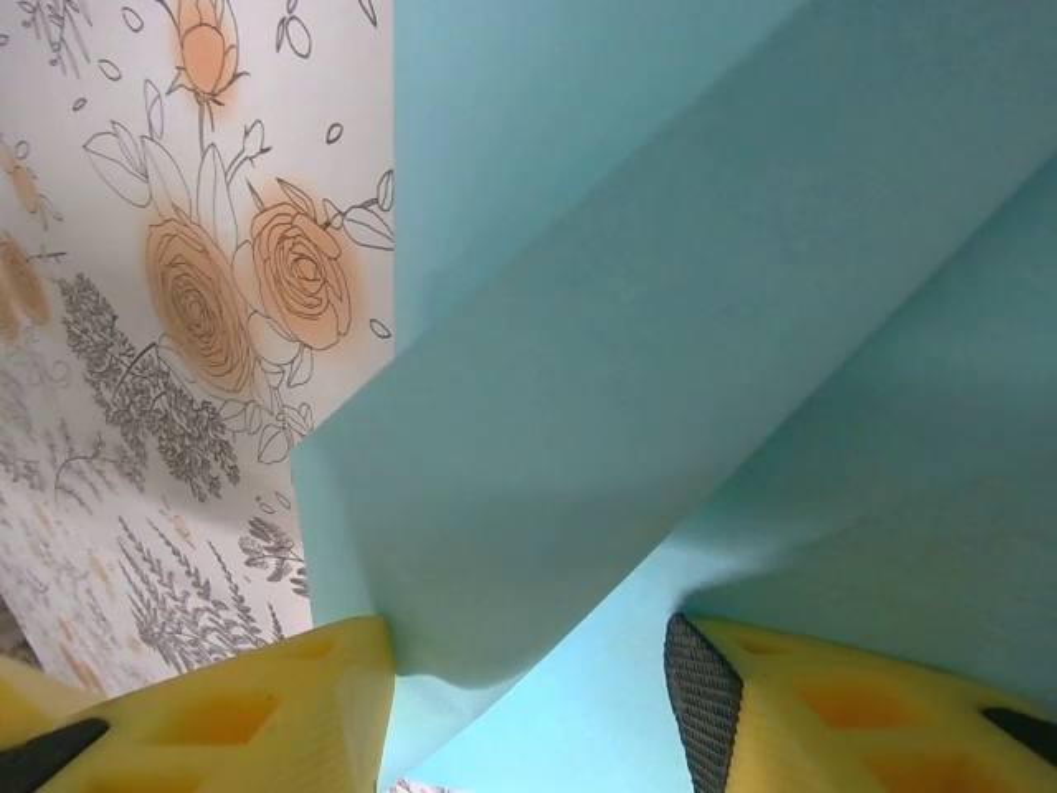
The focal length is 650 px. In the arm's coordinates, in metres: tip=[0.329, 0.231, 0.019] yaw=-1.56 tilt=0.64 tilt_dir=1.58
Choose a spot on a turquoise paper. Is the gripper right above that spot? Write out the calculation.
Turquoise paper: pixel (512, 466)
Spot straight below the gripper: (541, 641)
Gap right in the image ≈ -0.004 m
Gap up in the image ≈ 0.028 m
Image right, in the arm's axes = (cos(yaw), sin(yaw)) = (cos(-1.56), sin(-1.56)) = (0.011, -1.000)
Image up, in the arm's axes = (-sin(yaw), cos(yaw)) = (1.000, 0.011)
Move = gap right × image right + gap up × image up = -0.004 × (0.011, -1.000) + 0.028 × (1.000, 0.011) = (0.028, 0.004) m
Target = tip + move = (0.329, 0.231) + (0.028, 0.004) = (0.357, 0.235) m
Distance to move = √(0.028² + 0.004²) = 0.028 m
Lined up (within 0.02 m)? 0.028 ≥ 0.02, so no
